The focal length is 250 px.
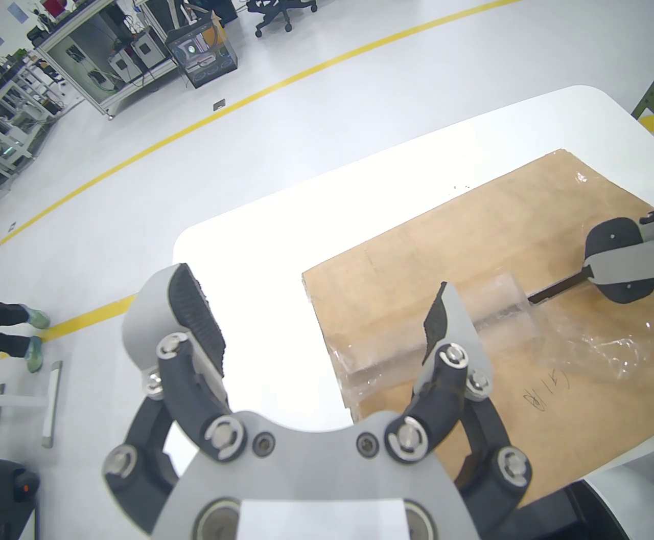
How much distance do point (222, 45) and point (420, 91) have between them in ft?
6.062

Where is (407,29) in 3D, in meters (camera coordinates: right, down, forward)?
(0.668, -1.815, 1.701)

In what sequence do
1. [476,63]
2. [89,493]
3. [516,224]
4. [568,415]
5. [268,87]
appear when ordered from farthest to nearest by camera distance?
1. [268,87]
2. [476,63]
3. [89,493]
4. [516,224]
5. [568,415]

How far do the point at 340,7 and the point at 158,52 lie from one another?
181.7 centimetres

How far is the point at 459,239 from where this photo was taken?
232mm

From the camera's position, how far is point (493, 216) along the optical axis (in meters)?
0.230

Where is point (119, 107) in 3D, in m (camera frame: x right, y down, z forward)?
(-2.297, -1.897, 2.620)

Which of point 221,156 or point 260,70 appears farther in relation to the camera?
point 260,70

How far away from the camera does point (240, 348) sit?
1.425 feet

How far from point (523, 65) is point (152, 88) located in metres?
3.398

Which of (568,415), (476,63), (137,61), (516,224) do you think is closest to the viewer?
(568,415)

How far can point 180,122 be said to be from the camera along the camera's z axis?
2047 mm

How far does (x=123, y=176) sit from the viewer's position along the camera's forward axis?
78.11 inches

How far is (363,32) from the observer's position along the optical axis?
1.840m

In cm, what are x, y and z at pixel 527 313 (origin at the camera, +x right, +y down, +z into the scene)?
(16.5, 3.3, 18.6)

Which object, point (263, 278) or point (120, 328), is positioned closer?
point (263, 278)

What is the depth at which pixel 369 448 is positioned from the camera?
0.062m

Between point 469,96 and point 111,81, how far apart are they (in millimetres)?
3370

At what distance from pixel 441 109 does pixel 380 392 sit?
5.440ft

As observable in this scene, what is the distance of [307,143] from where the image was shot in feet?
4.952

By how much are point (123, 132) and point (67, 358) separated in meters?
2.191

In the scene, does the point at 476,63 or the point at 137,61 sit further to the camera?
the point at 137,61

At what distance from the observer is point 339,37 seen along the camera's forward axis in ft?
6.253
